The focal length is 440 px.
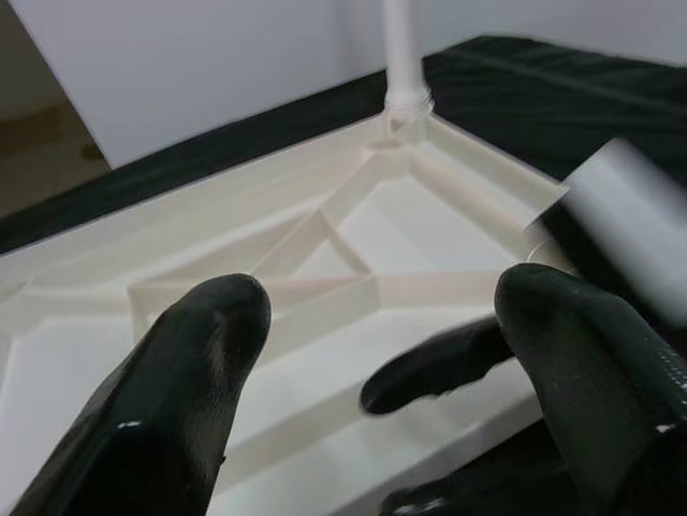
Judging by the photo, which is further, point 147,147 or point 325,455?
point 147,147

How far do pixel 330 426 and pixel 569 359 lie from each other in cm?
15.1

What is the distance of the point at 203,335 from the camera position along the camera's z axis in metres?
0.071

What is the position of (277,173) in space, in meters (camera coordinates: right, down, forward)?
(-0.060, -0.073, 0.374)

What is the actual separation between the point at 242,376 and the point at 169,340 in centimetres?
2.3

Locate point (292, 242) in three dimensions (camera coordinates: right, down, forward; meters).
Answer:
(-0.039, -0.011, 0.309)

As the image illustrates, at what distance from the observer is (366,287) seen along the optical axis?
0.256m

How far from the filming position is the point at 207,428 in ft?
0.229

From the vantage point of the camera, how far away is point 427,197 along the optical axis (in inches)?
13.29

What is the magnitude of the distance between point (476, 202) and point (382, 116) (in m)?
0.152

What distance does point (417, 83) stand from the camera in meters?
0.387

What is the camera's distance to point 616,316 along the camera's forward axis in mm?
68

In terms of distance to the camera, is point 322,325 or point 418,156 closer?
point 322,325

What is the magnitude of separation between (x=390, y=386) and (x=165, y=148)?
1.476ft

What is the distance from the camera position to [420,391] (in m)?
0.151

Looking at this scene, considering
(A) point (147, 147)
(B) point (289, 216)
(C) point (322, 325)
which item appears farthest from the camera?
(A) point (147, 147)

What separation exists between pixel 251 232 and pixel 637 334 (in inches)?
12.36

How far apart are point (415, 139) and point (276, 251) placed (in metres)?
0.183

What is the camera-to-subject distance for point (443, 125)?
0.390 meters

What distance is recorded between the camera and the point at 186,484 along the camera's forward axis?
0.211 feet

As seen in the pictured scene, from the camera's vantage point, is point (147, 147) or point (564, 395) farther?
point (147, 147)

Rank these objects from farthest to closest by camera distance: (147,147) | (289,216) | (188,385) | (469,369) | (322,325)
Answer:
(147,147), (289,216), (322,325), (469,369), (188,385)

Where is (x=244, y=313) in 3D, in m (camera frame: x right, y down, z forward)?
(-0.020, 0.011, 0.086)
